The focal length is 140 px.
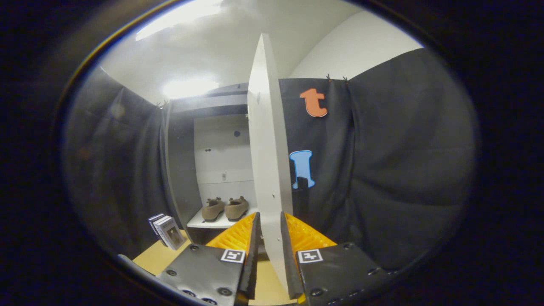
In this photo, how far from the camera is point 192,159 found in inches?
26.90

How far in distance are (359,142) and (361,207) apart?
0.51 metres

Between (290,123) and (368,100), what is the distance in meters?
0.56

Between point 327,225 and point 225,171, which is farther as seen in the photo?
point 327,225

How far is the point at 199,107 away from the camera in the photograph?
55.3 centimetres

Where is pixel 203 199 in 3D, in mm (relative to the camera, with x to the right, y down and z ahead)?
(-424, 279, 709)

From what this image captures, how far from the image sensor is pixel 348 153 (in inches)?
35.08

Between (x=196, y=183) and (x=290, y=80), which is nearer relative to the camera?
(x=196, y=183)

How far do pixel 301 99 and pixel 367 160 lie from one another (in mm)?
659

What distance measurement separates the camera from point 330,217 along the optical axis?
36.54 inches

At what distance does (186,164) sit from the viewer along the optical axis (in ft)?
1.96

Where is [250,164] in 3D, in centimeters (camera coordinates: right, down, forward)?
(-13.7, 4.0, 77.2)

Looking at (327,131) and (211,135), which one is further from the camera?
(327,131)

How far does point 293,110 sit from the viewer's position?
0.90m

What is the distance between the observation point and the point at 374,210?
0.65 m

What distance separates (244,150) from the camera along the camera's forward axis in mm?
770

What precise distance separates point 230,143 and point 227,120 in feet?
0.52

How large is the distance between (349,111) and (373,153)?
39.3 centimetres

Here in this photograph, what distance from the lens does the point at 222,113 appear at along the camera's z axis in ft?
2.25

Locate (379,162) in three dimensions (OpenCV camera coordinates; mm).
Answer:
(603, 27, 643)

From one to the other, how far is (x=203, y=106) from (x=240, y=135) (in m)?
0.28
